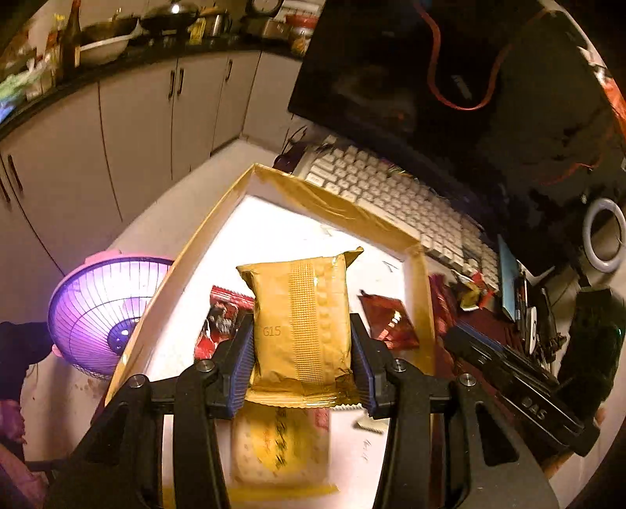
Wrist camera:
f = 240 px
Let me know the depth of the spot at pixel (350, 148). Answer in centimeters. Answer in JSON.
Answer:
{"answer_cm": 34.8}
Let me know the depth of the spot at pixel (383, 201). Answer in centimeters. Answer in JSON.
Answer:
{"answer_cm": 32.0}
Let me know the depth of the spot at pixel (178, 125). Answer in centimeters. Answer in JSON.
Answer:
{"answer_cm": 89.1}
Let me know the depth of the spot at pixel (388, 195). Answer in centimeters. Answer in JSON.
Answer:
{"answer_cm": 32.7}
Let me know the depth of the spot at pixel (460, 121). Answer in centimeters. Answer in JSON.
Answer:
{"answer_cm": 26.8}
